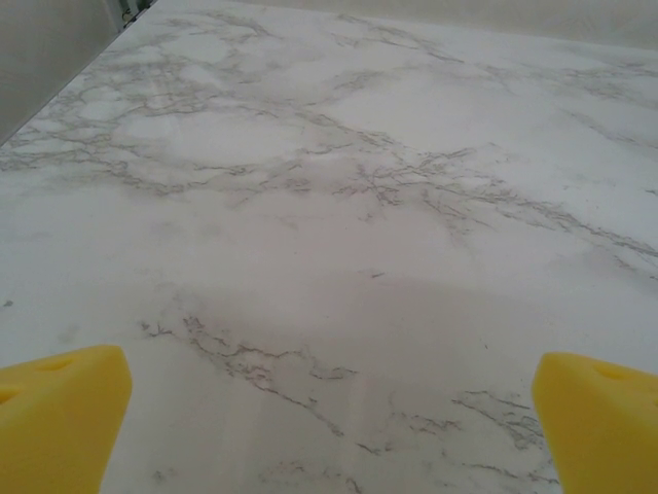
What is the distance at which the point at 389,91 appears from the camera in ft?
0.966

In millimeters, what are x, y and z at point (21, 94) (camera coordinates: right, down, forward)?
(-243, -121, 315)

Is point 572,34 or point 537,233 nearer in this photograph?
point 537,233

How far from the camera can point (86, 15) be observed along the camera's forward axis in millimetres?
369

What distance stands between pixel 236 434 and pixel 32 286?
12.4cm

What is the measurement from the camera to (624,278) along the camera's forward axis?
0.657 feet

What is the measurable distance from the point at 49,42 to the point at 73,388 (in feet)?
1.227

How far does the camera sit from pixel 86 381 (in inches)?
3.15

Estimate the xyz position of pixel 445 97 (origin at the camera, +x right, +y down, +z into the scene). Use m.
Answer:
(0.087, -0.108, 0.292)

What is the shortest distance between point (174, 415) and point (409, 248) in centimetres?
13.2

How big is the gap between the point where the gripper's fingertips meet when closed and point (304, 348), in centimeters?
8.2

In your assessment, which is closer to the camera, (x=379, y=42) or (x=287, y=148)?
(x=287, y=148)

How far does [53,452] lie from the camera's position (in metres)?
0.071

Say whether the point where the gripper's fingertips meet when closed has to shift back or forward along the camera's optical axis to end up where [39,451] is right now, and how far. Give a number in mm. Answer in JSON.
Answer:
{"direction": "back", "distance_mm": 27}

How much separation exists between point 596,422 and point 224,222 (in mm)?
183

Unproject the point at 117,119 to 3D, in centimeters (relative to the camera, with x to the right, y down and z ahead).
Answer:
(-14.1, -8.5, 26.8)

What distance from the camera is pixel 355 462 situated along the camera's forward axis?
14.9 centimetres

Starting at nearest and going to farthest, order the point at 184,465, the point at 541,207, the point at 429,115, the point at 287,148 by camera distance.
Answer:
the point at 184,465
the point at 541,207
the point at 287,148
the point at 429,115

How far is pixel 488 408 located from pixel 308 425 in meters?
0.073

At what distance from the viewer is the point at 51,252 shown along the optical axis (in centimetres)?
20.2

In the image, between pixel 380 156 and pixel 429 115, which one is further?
pixel 429 115

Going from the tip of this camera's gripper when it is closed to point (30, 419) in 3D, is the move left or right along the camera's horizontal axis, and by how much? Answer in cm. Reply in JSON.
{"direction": "left", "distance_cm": 5.0}

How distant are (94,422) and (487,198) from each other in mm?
216

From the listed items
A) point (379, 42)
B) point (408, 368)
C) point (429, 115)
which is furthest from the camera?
point (379, 42)

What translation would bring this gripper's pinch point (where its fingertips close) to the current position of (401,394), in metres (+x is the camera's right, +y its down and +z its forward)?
(0.029, 0.031, 0.069)

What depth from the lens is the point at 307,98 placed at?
0.287 metres

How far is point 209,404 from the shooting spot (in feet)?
0.524
